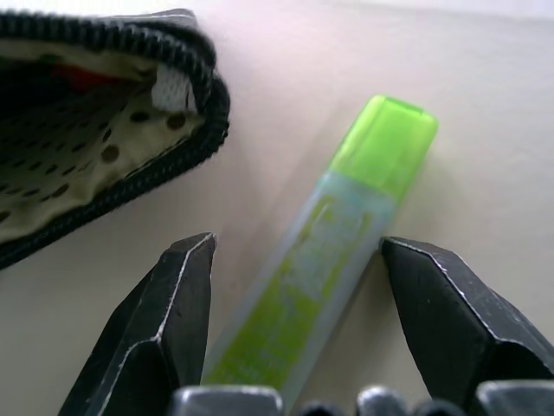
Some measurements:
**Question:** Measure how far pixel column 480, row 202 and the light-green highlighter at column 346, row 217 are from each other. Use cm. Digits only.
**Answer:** 4.6

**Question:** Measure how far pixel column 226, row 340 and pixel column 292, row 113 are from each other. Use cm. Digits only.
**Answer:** 8.4

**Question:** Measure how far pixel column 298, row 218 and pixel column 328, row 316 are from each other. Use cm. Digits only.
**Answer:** 2.9

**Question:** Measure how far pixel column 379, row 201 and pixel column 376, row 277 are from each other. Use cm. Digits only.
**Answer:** 2.4

